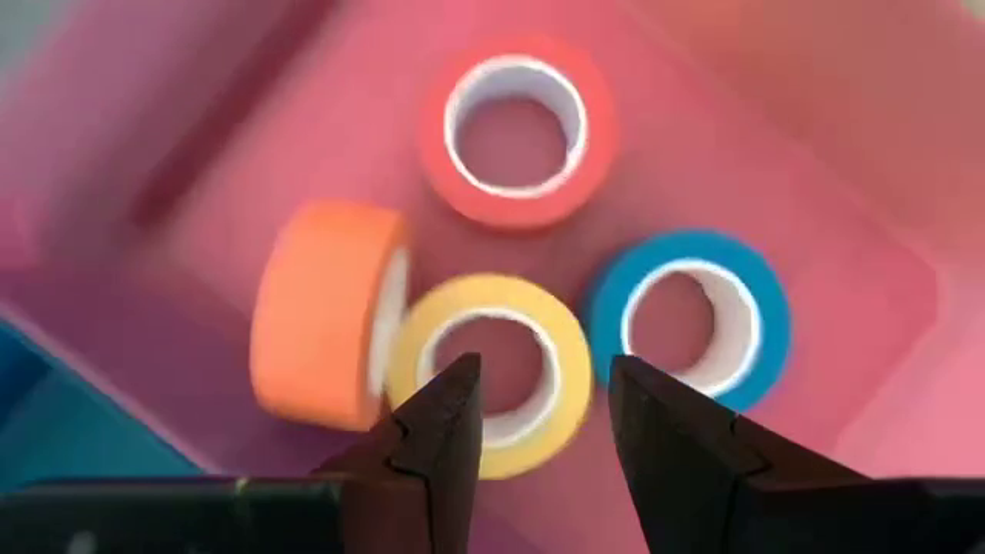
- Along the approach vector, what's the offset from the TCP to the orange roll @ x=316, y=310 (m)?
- around 0.022 m
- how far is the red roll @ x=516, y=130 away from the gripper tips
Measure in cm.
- around 9.6 cm
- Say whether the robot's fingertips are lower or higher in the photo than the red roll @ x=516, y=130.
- lower
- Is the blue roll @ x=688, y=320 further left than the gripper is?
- no
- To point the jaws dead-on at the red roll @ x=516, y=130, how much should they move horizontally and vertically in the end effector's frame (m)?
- left: 0.003 m; up: 0.046 m
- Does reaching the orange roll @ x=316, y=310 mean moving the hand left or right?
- left
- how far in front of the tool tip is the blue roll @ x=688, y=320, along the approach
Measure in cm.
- around 6.4 cm
